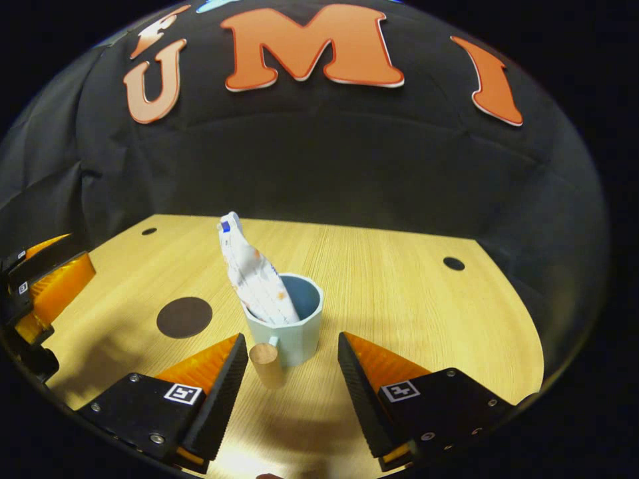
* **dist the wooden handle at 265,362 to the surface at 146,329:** 235 millimeters
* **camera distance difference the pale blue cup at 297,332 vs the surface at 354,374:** 62 millimeters
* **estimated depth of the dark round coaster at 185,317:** 245 millimeters
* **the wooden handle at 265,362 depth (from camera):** 119 millimeters
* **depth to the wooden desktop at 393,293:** 319 millimeters
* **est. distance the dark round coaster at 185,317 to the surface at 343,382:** 237 millimeters
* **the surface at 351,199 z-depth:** 482 millimeters
